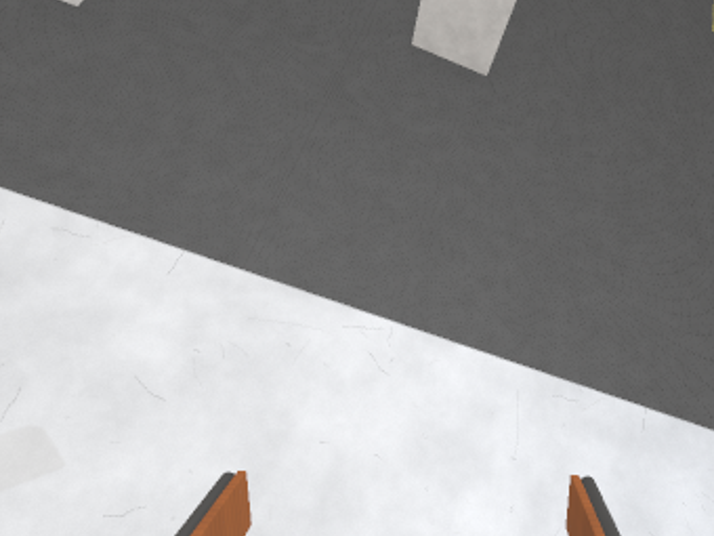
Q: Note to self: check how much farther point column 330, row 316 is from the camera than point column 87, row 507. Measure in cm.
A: about 7 centimetres
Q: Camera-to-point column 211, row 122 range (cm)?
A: about 158 centimetres
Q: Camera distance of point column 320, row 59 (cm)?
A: about 173 centimetres
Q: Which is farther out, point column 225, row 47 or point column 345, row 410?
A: point column 225, row 47
